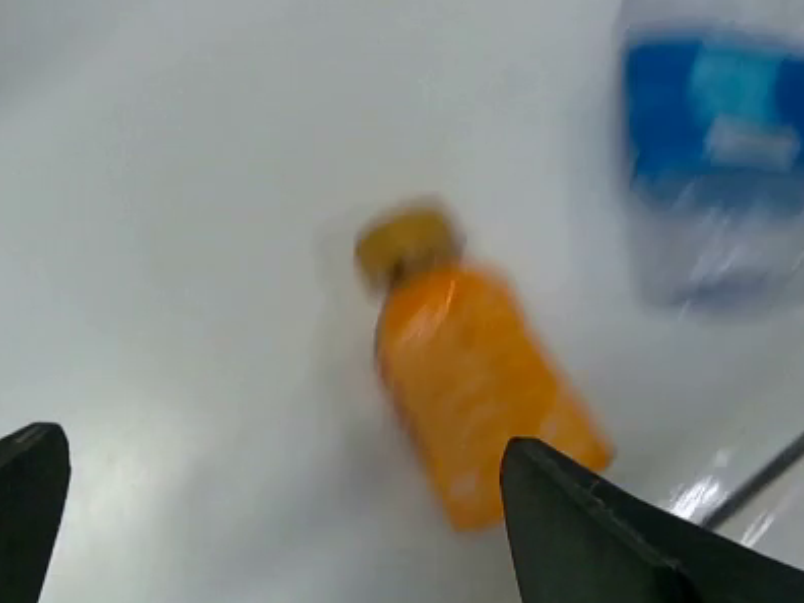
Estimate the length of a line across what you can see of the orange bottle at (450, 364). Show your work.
Actual size ~ 5.3 cm
Edges: (391, 395), (526, 325)
Size in the image = sqrt((526 - 391)**2 + (395 - 325)**2) = 152 px
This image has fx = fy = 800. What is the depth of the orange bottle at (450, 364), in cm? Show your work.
Depth = focal length * actual size / size in the image = 800 * 5.3 / 152 = 27.9 cm
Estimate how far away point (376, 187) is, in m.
0.327
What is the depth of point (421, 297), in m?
0.275
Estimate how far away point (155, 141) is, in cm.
32.2
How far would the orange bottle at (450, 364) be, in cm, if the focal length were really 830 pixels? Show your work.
Depth = focal length * actual size / size in the image = 830 * 5.3 / 152 = 28.9 cm
